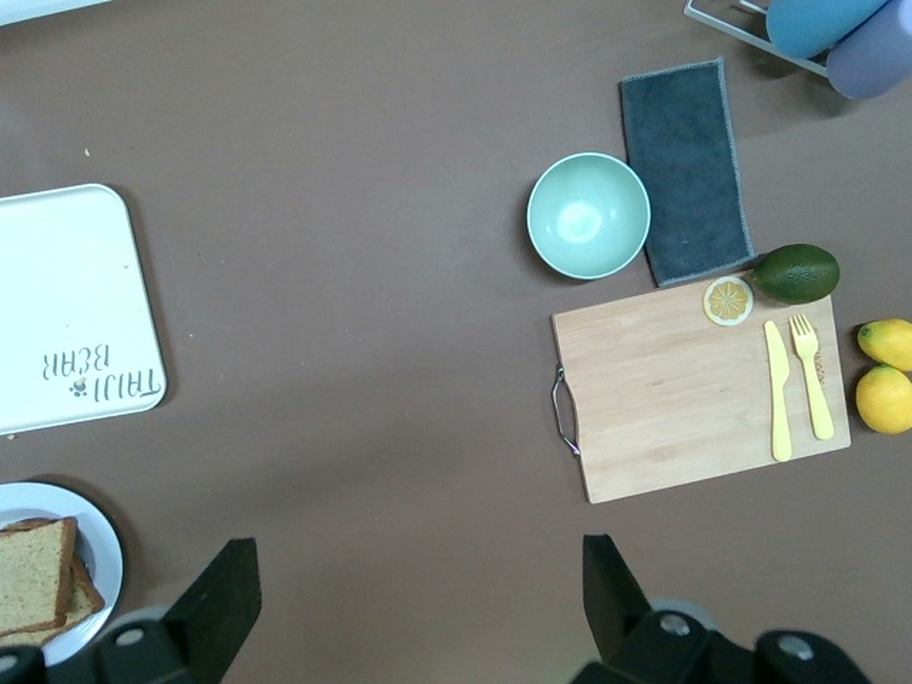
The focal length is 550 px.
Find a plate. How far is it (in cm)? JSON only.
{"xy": [23, 499], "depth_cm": 64.9}
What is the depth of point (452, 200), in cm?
63.4
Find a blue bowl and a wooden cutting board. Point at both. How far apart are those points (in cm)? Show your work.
Blue bowl: at (587, 217), depth ~ 62.9 cm
Wooden cutting board: at (670, 385), depth ~ 65.3 cm
Difference across the image ~ 22.0 cm
Depth difference = 65.3 - 62.9 = 2.4 cm
Distance = sqrt(difference across the image**2 + depth difference**2) = sqrt(22.0**2 + 2.4**2) = 22.1 cm
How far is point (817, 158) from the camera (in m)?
0.64
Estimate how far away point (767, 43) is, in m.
0.61
